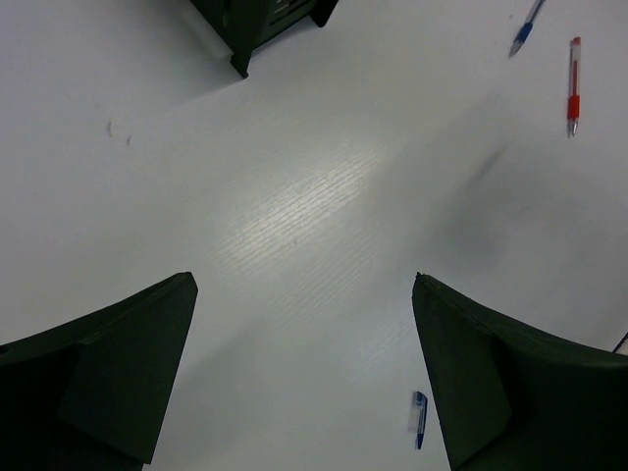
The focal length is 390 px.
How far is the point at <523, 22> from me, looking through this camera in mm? 471 mm
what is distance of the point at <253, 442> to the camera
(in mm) 310 mm
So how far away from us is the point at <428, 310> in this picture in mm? 131 mm
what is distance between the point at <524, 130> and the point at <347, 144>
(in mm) 229 mm
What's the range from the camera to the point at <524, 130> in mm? 448 mm
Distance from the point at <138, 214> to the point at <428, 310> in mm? 255 mm
